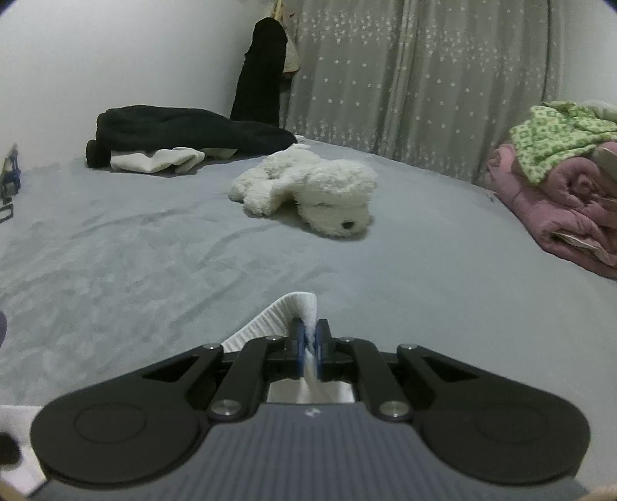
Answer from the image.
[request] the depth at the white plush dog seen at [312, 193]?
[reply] 16.9 in.
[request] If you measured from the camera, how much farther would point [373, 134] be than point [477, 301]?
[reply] 69.6 in.
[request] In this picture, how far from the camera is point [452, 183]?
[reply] 42.1 in.
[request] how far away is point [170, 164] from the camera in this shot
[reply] 24.0 in.
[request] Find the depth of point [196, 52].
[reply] 60.7 in.
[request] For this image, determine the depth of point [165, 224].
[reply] 15.5 in.
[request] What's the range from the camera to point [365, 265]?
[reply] 15.1 in.
